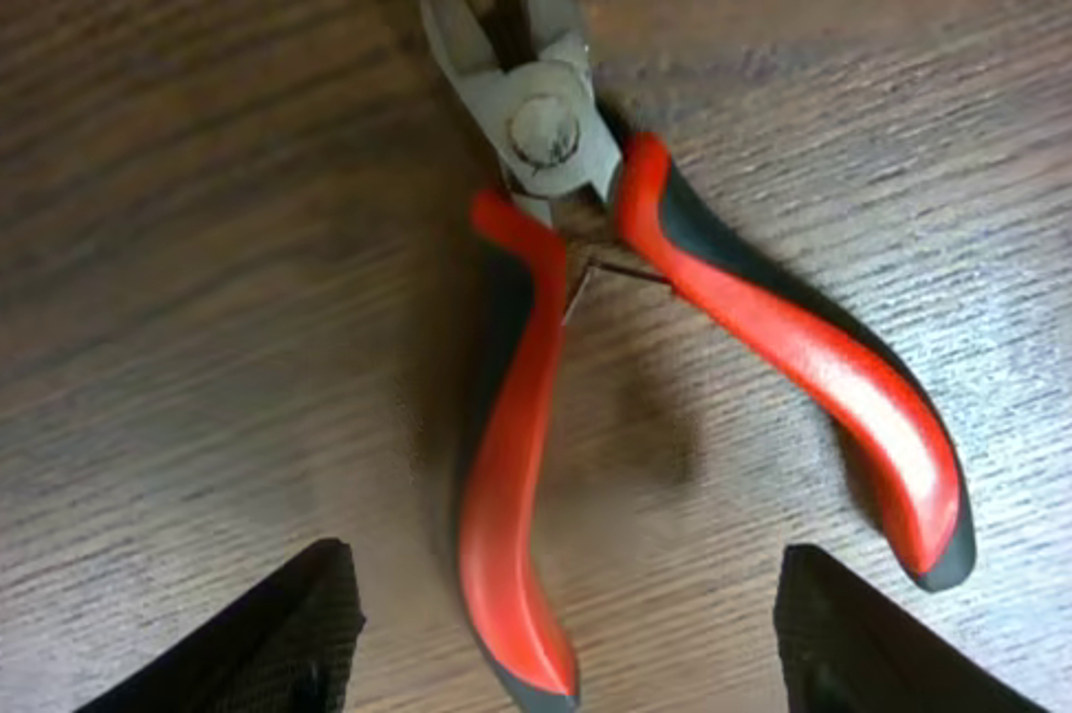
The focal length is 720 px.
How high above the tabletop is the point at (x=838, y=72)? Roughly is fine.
0 cm
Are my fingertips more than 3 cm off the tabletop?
nope
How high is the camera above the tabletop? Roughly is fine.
9 cm
